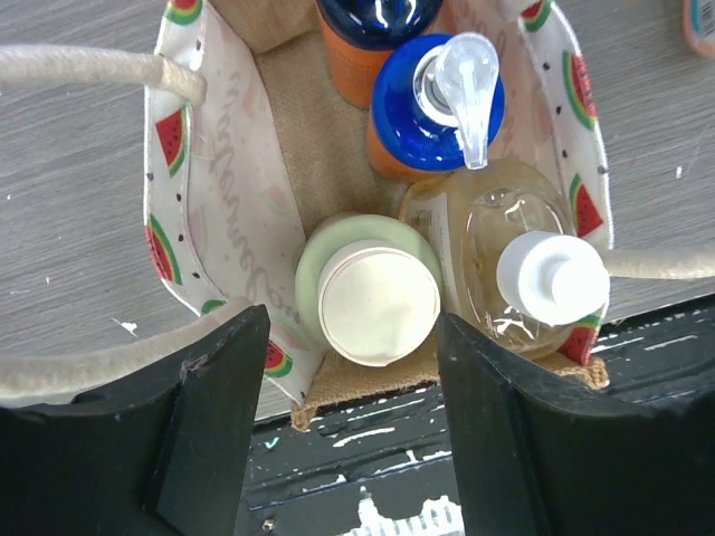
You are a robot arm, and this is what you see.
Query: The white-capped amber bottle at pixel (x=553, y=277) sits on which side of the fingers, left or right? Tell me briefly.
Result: Right, judging by the image.
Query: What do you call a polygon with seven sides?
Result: A heptagon
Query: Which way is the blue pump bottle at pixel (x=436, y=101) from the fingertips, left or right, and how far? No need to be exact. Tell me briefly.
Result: From here, 29 mm to the right.
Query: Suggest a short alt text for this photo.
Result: Gripper above a bag of bottles
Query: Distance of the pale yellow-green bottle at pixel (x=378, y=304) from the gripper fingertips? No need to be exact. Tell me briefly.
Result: The gap is 23 mm.
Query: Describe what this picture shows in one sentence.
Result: A dark two-fingered gripper reaches toward a white-lidded container in a watermelon-patterned bag that also holds several bottles.
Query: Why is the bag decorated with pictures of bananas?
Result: It isn't; the bag is decorated with watermelon slices.
